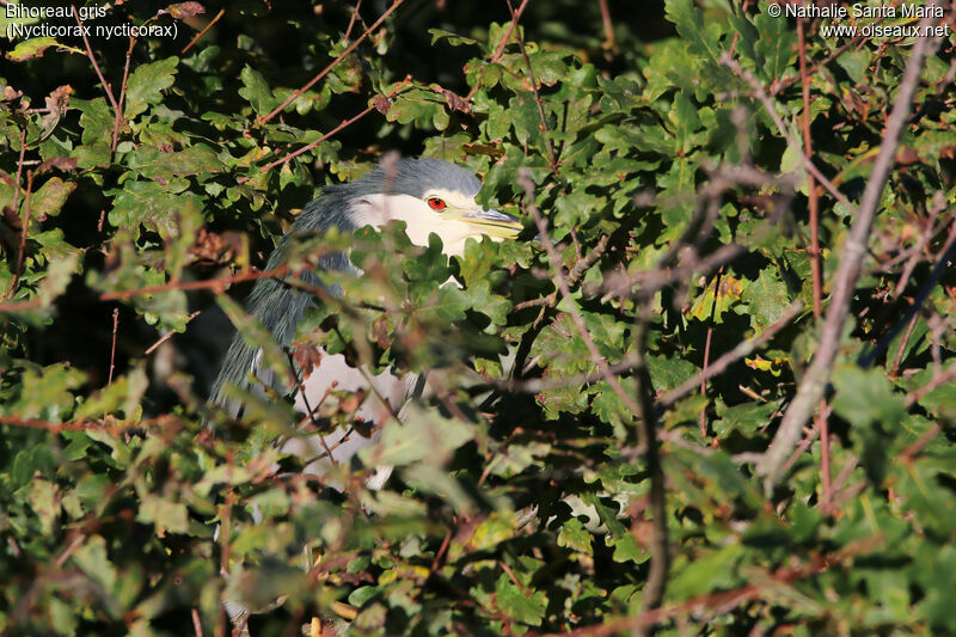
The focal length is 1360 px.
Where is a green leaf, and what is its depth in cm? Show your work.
Position in the image: (148, 85)
Endpoints: (123, 116), (173, 56)
Apparent size = √((173 - 123)² + (116 - 56)²) = 78 px
Actual size ≈ 5.8 cm
Depth = focal length × actual size / apparent size = 1360 × 5.8 / 78 = 101.1 cm
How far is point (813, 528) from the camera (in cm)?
69.2
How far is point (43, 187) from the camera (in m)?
0.964
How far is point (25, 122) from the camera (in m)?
0.970
